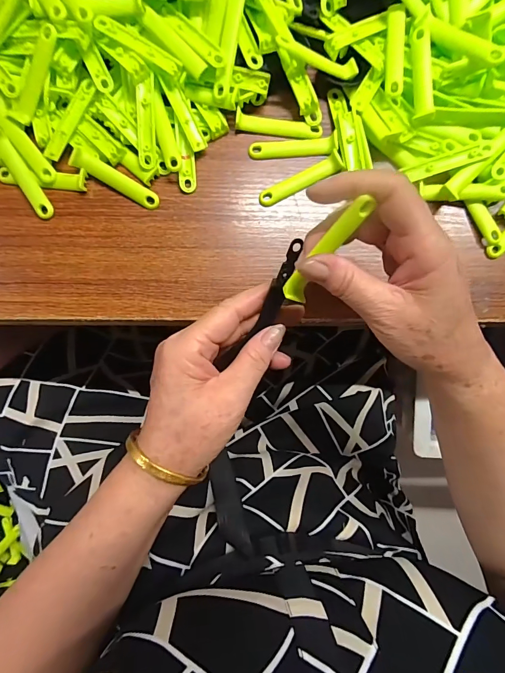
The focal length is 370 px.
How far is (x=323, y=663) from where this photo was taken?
180mm

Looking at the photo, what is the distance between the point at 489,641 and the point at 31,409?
45.5 cm

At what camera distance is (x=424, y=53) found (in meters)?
0.297

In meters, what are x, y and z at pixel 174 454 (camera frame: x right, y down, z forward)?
(-0.048, 0.074, 0.229)

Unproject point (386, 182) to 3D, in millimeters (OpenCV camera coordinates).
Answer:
(73, -83, 198)

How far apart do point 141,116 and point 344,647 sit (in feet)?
1.270

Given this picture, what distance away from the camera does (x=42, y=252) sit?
0.315 metres

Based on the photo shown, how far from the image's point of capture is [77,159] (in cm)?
30.5

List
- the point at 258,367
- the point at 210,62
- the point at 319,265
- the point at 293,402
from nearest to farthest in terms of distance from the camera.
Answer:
the point at 319,265 → the point at 258,367 → the point at 210,62 → the point at 293,402

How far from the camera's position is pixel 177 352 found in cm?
23.4

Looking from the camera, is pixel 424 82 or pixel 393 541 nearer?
pixel 424 82

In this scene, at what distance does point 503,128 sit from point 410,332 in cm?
22.6

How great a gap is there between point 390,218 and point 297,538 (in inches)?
10.53

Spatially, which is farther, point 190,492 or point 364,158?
point 190,492

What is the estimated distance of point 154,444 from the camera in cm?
23.1

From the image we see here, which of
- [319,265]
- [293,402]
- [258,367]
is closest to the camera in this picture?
[319,265]

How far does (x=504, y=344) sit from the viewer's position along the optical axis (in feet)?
3.314

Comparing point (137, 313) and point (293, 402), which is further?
point (293, 402)

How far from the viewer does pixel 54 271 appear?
1.029 ft

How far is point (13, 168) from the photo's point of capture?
0.313 meters

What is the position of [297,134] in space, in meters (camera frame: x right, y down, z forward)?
(0.040, -0.179, 0.325)

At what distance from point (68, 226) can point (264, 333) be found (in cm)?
20.0

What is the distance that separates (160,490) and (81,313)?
168mm
